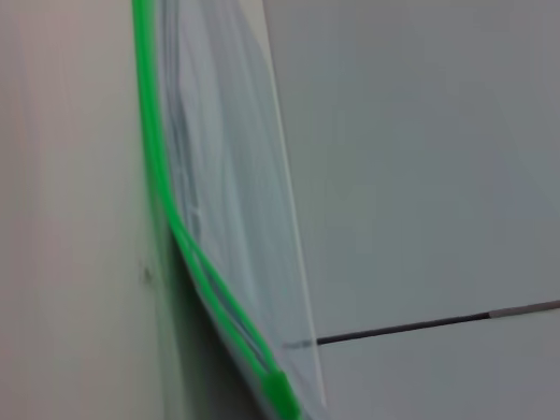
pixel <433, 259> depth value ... 16 inches
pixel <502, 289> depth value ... 16 inches
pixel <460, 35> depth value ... 17 inches
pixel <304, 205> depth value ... 17 inches
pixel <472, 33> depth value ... 17 inches
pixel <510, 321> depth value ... 16 inches
